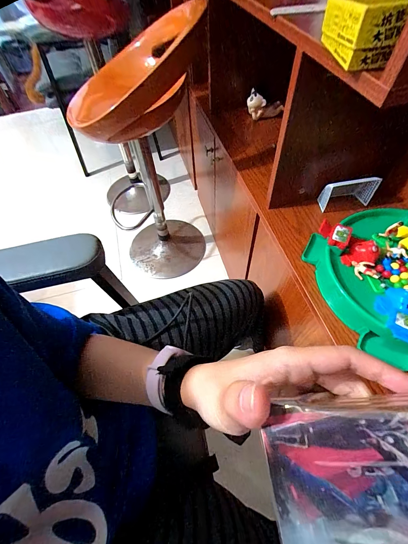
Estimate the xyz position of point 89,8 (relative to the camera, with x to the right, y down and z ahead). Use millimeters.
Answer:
(-313, -715, 705)

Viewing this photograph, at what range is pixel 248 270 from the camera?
794mm

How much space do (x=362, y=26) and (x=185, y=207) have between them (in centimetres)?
118.4

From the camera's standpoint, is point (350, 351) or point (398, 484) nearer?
point (398, 484)

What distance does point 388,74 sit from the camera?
0.264 m

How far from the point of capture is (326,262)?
0.504 meters

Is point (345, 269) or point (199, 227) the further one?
point (199, 227)

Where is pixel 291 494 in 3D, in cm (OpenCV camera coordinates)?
(3.6, 9.3, 10.3)

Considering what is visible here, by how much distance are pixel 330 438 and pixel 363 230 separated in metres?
0.538

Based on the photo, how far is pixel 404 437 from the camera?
94 mm

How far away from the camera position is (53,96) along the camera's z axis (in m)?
1.334

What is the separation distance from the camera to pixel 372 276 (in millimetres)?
458

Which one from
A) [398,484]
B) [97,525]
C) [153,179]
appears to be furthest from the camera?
[153,179]

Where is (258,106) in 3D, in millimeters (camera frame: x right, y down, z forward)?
(169, -520, 815)

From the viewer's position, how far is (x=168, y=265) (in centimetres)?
119.3

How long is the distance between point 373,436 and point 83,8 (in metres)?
1.094

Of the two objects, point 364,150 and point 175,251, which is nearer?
point 364,150

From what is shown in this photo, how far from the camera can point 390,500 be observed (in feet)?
0.290

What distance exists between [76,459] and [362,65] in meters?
0.513

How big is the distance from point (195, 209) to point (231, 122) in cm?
47.3

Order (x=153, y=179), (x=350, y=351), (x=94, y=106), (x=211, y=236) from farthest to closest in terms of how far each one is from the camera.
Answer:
(x=211, y=236), (x=153, y=179), (x=94, y=106), (x=350, y=351)

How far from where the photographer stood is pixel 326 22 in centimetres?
31.5

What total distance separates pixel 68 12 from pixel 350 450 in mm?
1240
